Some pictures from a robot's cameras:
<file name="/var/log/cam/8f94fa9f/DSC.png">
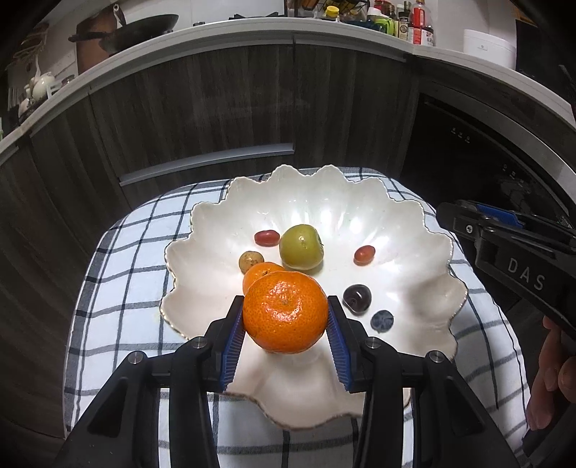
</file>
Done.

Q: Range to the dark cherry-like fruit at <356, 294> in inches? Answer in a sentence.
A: The camera depth at the dark cherry-like fruit at <356, 294> is 7.8 in.
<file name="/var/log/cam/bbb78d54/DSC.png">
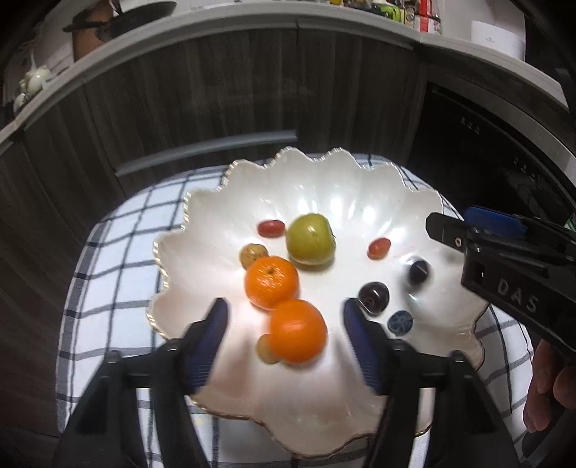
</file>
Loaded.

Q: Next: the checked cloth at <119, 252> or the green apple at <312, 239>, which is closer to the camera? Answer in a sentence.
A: Measured from the camera, the closer of the checked cloth at <119, 252> and the green apple at <312, 239> is the green apple.
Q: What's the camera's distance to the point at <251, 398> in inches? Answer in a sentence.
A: Measured from the camera, the point at <251, 398> is 4.5 in away.
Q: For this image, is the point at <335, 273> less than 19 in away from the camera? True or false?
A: true
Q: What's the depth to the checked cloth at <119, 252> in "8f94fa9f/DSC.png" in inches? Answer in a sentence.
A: Along the camera's viewing axis, the checked cloth at <119, 252> in "8f94fa9f/DSC.png" is 10.5 in out.
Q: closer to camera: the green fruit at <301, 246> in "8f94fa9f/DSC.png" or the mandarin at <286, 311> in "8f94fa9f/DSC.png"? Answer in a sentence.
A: Measured from the camera, the closer of the green fruit at <301, 246> in "8f94fa9f/DSC.png" and the mandarin at <286, 311> in "8f94fa9f/DSC.png" is the mandarin.
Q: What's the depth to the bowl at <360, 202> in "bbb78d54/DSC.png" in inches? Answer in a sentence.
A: Relative to the camera, the bowl at <360, 202> in "bbb78d54/DSC.png" sits at a depth of 9.8 in.
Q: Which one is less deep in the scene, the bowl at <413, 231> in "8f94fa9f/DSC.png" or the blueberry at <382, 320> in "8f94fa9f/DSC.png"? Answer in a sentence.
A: Measured from the camera, the closer of the bowl at <413, 231> in "8f94fa9f/DSC.png" and the blueberry at <382, 320> in "8f94fa9f/DSC.png" is the blueberry.
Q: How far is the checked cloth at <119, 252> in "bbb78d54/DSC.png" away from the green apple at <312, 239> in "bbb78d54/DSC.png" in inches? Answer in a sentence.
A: Measured in 3D, the distance from the checked cloth at <119, 252> in "bbb78d54/DSC.png" to the green apple at <312, 239> in "bbb78d54/DSC.png" is 9.7 in.
